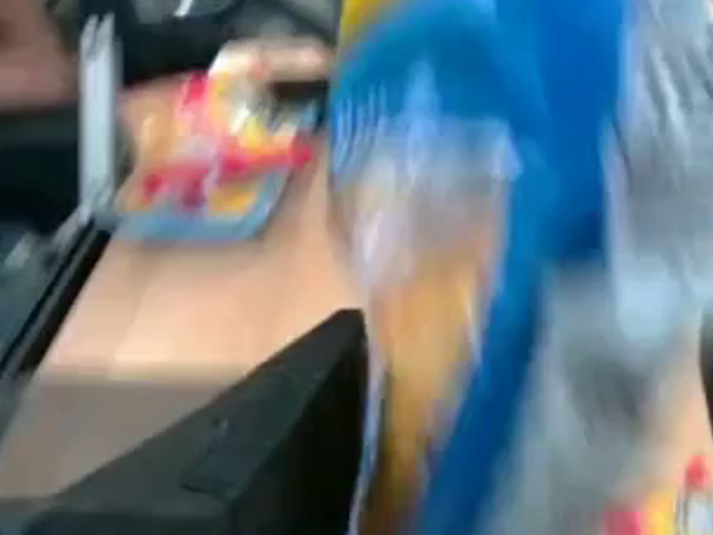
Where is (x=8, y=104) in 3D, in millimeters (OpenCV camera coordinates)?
(-317, -151, 735)

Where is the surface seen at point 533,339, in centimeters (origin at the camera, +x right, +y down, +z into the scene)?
(2.1, 0.8, 8.7)

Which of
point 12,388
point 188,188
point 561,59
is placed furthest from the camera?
point 188,188

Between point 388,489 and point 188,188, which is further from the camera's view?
point 188,188

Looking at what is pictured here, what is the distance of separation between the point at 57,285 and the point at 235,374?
0.166 metres

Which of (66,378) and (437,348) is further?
(66,378)

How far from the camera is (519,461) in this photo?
0.298 ft

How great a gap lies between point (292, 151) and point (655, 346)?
0.467 m

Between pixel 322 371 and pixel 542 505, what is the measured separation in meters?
0.033

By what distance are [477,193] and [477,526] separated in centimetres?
4.1

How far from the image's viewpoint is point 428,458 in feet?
0.312

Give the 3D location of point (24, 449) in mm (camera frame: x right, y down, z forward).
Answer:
(-170, 94, 426)

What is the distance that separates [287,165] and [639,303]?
0.469 meters

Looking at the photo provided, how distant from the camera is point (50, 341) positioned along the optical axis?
496 millimetres

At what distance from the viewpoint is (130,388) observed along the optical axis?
0.447m

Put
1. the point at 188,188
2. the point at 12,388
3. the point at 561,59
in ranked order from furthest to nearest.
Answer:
1. the point at 188,188
2. the point at 12,388
3. the point at 561,59

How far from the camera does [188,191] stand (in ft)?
1.731

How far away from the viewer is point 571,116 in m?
0.082

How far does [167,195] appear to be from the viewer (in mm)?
529

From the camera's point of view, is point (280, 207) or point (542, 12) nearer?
point (542, 12)

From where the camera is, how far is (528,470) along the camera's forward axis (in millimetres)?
91

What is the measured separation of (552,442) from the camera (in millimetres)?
91
